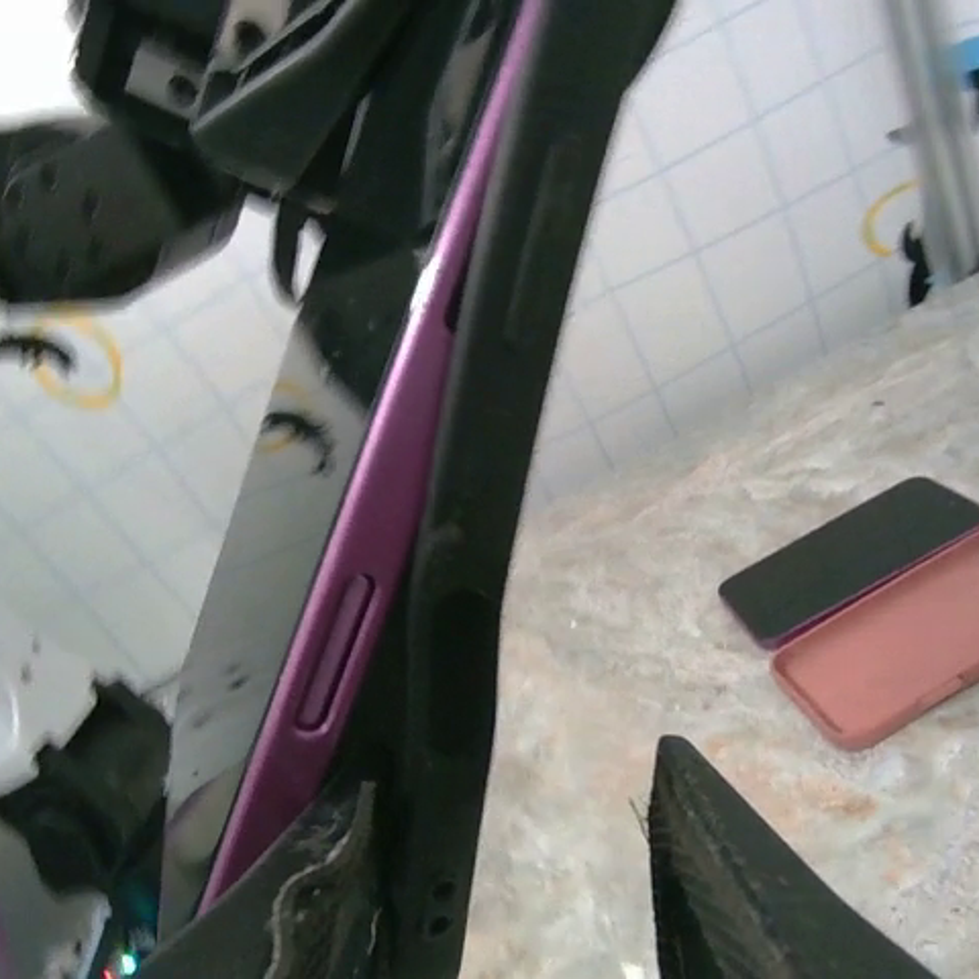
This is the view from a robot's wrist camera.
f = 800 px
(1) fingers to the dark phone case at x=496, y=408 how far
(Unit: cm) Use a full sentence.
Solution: The distance separating the dark phone case at x=496, y=408 from the fingertips is 5 cm.
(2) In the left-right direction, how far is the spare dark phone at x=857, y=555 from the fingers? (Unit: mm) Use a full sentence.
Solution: To line the gripper up with the spare dark phone at x=857, y=555, it needs to move 195 mm right.
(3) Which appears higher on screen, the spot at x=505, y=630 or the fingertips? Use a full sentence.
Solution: The spot at x=505, y=630 is higher in the picture.
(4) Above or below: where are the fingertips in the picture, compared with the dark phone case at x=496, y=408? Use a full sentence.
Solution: In the picture, the fingertips are below the dark phone case at x=496, y=408.
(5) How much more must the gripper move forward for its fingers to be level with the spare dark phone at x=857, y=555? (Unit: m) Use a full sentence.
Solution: Looking down the gripper's axis, the fingertips are behind the spare dark phone at x=857, y=555 by 0.33 m.
